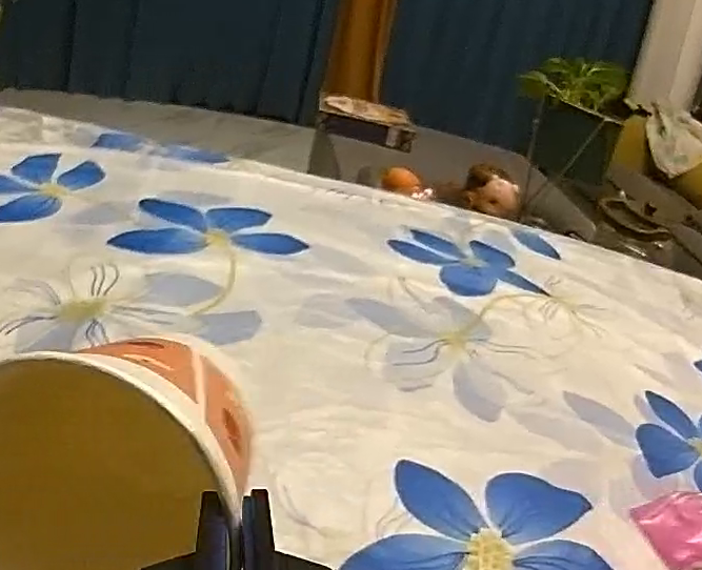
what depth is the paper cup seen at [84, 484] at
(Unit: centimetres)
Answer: 12.2 cm
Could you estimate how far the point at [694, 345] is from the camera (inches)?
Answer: 16.2 in
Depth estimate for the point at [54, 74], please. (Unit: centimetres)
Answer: 278.7 cm
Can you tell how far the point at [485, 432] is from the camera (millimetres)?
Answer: 259 mm
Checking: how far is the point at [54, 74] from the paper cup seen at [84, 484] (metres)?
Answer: 3.188 m
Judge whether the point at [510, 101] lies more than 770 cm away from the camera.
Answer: No
